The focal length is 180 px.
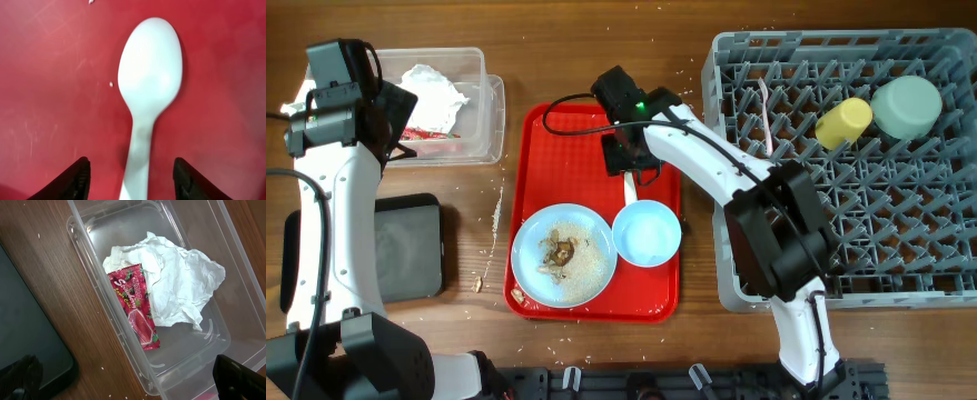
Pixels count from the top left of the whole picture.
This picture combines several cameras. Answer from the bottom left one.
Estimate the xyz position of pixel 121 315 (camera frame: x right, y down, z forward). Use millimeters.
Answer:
(-12, 16, 193)

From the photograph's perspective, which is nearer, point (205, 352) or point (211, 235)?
point (211, 235)

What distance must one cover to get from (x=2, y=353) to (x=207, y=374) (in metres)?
0.308

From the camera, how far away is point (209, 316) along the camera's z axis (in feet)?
1.118

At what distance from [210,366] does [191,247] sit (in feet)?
0.700

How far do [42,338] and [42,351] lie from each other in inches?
0.74

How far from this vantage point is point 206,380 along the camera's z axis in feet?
0.856

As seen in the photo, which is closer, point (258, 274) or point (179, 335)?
point (179, 335)

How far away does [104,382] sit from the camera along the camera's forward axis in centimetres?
28.6

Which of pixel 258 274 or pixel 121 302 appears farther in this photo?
pixel 258 274

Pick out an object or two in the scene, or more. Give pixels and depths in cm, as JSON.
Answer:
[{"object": "crumpled napkin", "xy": [177, 283], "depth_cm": 30.7}]

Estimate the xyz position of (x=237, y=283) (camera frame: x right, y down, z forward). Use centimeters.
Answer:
(15.8, -2.5, 27.4)

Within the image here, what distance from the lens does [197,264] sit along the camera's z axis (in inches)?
12.06

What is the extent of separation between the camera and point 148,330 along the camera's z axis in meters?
0.284

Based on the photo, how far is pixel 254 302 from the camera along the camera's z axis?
259 millimetres

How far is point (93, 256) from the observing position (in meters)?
0.190

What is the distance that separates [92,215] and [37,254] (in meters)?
0.112

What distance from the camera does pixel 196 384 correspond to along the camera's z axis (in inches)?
10.59
